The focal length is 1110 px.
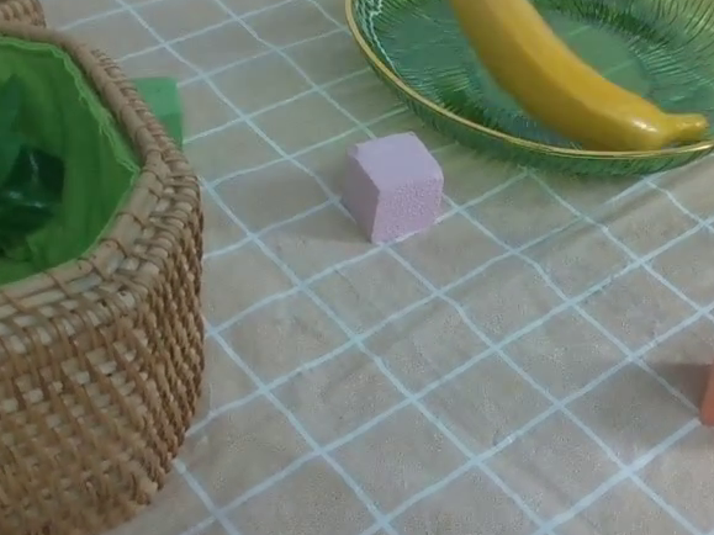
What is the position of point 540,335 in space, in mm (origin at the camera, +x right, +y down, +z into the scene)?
(84, 31, 504)

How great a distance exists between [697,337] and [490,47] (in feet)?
0.63

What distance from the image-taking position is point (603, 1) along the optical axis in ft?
2.28

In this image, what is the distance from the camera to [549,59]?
576 mm

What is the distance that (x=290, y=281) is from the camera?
51.8 cm

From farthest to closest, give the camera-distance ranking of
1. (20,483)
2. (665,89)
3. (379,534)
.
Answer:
1. (665,89)
2. (379,534)
3. (20,483)

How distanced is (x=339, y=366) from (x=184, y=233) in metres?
0.14

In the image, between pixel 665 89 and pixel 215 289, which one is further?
pixel 665 89

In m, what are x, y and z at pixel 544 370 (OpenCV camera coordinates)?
(0.083, 0.045, 0.489)

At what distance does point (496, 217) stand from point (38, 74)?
0.24 meters

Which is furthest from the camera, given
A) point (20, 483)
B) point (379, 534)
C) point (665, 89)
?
point (665, 89)

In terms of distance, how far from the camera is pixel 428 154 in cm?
53.8

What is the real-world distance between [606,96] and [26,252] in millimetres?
298

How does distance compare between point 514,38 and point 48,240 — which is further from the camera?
point 514,38

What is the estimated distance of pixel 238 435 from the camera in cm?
45.2

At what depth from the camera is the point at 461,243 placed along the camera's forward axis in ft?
1.79

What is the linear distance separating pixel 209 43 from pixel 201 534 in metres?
0.34

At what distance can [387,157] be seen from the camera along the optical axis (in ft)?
1.75

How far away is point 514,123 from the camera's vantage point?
617mm

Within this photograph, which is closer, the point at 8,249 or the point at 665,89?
the point at 8,249

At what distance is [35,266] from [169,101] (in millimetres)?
148

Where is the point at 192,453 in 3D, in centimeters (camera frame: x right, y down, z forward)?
(-6.5, 7.4, 44.4)

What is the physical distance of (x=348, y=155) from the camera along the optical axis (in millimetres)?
537
